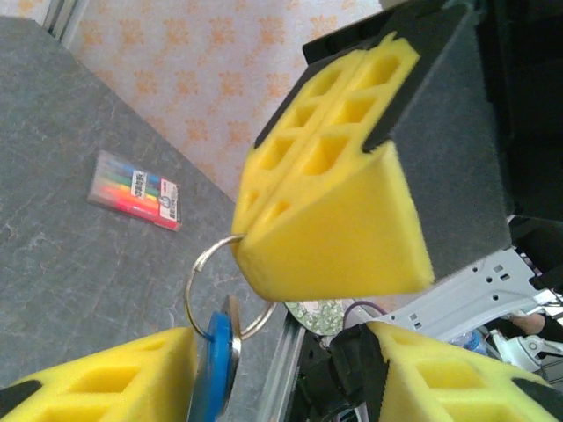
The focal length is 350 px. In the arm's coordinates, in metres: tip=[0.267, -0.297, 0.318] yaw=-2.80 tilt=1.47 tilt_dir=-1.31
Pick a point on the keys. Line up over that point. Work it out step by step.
Keys: at (218, 357)
Where the gripper would land: (281, 339)
Gap right in the image: about -0.016 m
Gap up in the image: about -0.010 m
Image right, in the arm's axes = (cos(yaw), sin(yaw)) = (cos(-2.80), sin(-2.80)) = (-0.942, -0.335)
Image up, in the arm's axes = (-sin(yaw), cos(yaw)) = (0.335, -0.942)
Move = gap right * image right + gap up * image up = -0.016 * (-0.942, -0.335) + (-0.010) * (0.335, -0.942) = (0.012, 0.015) m
Goal = tip + move = (0.267, -0.297) + (0.012, 0.015) = (0.279, -0.282) m
Length of the move = sqrt(0.012^2 + 0.015^2) = 0.019 m
Lined up before moving (within 0.02 m)? 0.019 < 0.02, so yes
